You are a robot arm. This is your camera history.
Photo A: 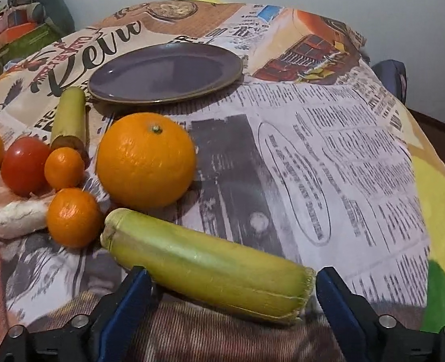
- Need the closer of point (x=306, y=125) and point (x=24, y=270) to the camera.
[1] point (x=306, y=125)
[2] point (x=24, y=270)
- [2]
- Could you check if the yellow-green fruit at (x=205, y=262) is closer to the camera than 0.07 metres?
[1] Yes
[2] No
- [2]
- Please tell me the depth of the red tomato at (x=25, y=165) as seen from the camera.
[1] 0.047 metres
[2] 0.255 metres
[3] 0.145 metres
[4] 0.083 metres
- [3]
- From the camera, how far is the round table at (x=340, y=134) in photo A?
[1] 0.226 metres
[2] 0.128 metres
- [1]
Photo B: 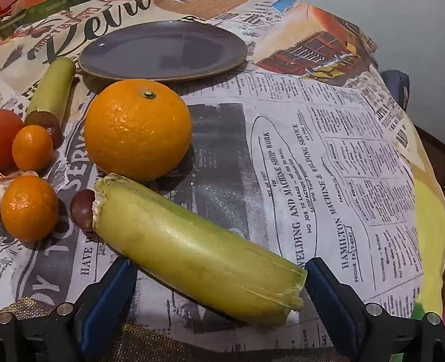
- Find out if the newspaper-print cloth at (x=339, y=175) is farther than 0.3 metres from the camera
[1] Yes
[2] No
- [2]
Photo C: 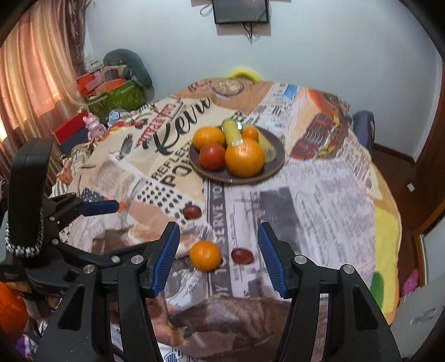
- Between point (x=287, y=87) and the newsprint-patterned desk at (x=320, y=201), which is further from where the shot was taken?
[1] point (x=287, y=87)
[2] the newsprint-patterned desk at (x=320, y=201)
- [1]
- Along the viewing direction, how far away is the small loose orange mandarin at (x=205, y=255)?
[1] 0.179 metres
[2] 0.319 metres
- [1]
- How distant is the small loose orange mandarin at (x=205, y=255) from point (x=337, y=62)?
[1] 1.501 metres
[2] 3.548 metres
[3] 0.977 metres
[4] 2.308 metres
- [1]
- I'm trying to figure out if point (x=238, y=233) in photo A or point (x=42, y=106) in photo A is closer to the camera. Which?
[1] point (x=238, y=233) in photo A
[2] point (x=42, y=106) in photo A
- [1]
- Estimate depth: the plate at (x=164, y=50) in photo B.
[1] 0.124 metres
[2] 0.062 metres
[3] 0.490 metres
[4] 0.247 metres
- [4]
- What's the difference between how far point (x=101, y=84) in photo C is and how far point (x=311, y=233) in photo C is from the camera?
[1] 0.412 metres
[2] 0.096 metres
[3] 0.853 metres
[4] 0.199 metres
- [3]
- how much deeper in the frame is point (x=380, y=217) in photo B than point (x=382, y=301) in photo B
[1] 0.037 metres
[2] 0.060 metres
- [1]
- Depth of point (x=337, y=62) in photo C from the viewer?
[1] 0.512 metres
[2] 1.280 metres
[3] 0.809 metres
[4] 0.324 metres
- [3]
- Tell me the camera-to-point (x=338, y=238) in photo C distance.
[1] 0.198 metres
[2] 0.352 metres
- [1]
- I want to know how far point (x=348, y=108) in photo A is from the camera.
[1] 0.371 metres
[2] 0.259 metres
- [2]
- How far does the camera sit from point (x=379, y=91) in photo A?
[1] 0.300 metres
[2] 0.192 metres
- [1]
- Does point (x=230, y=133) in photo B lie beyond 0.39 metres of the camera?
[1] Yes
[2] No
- [2]
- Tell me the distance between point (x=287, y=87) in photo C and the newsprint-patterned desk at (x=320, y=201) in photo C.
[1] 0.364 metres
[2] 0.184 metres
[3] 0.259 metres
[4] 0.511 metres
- [4]
